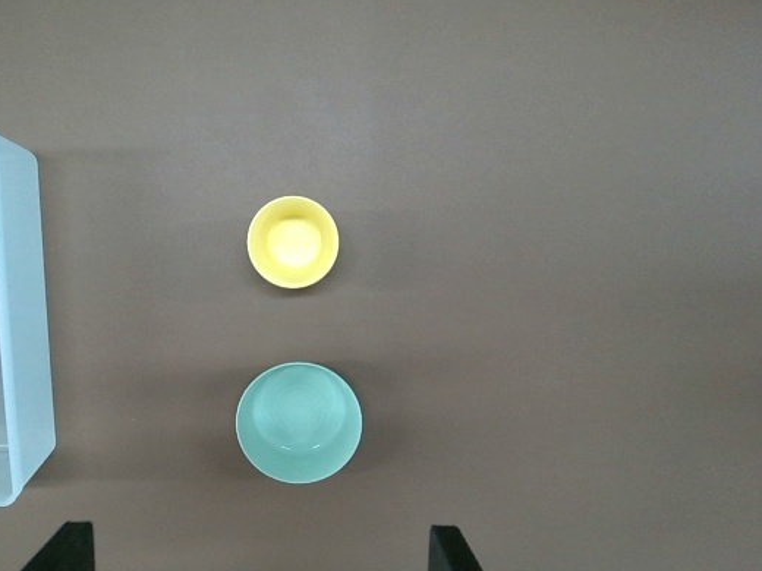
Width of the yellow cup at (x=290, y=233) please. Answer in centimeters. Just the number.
8.3
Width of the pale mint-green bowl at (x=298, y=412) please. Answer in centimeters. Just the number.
12.4
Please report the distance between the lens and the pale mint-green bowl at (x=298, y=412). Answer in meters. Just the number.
0.582
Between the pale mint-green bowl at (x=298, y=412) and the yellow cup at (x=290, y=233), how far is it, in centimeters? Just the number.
18.1
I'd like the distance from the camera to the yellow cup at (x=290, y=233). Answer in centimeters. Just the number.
54.4
